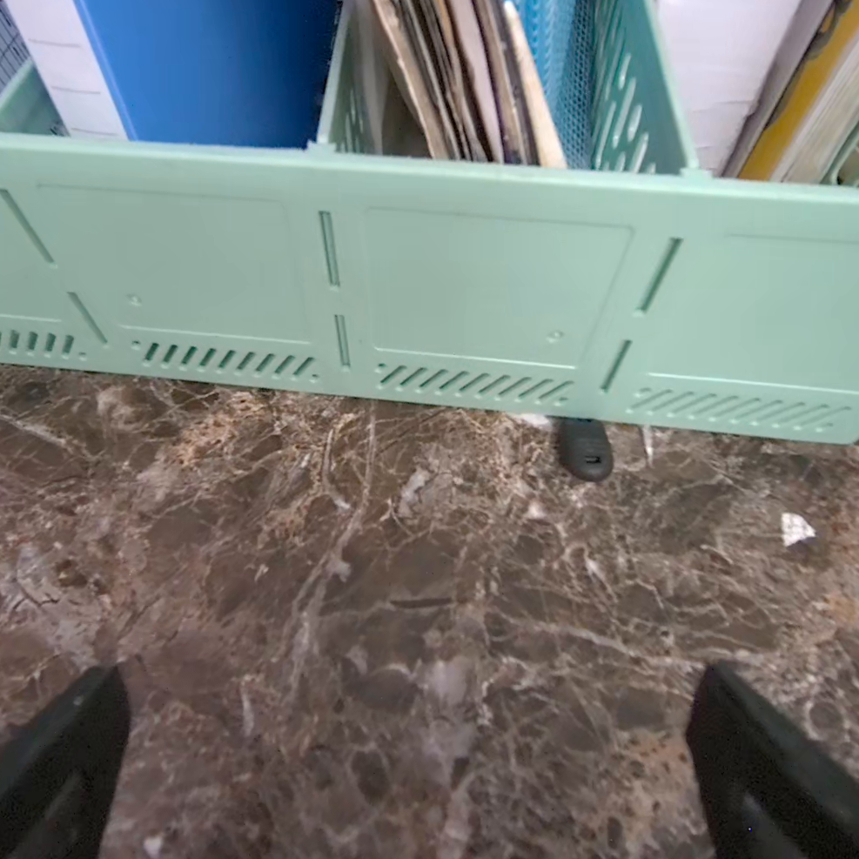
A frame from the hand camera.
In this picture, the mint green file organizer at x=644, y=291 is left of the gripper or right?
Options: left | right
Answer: right
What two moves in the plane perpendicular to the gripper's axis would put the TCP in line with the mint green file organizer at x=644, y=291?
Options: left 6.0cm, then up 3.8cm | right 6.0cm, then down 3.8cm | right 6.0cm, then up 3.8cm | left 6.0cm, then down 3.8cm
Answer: right 6.0cm, then up 3.8cm
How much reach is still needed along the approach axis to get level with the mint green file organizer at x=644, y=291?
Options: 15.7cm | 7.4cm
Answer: 7.4cm
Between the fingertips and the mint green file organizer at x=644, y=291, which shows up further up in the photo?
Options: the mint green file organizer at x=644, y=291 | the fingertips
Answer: the mint green file organizer at x=644, y=291
